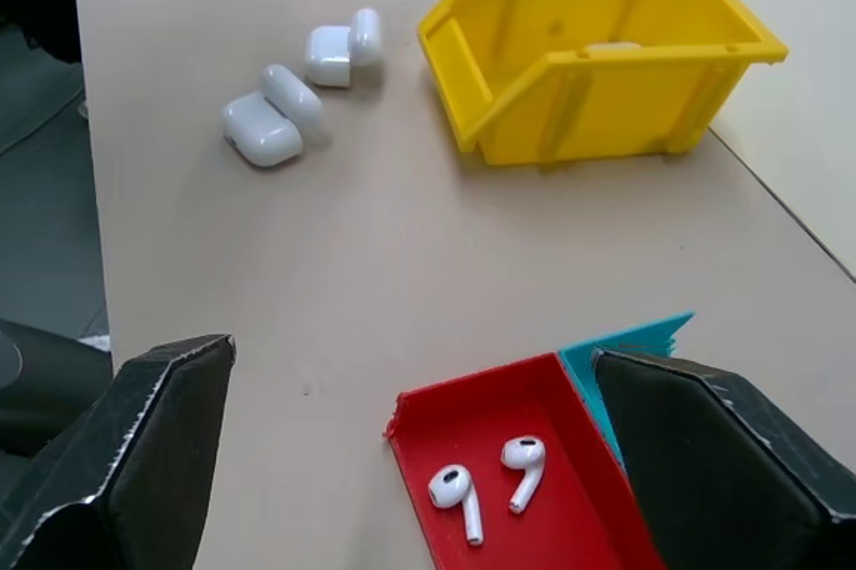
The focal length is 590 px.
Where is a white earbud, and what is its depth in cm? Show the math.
Position in the image: (525, 453)
Endpoints: (523, 437), (523, 510)
Apparent size = 510 − 437 = 73 px
True size ≈ 2.9 cm
Depth = focal length × true size ÷ apparent size = 590 × 2.9 ÷ 73 = 23.4 cm
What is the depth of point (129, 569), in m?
0.059
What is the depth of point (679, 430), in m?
0.077
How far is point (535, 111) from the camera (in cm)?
31.3
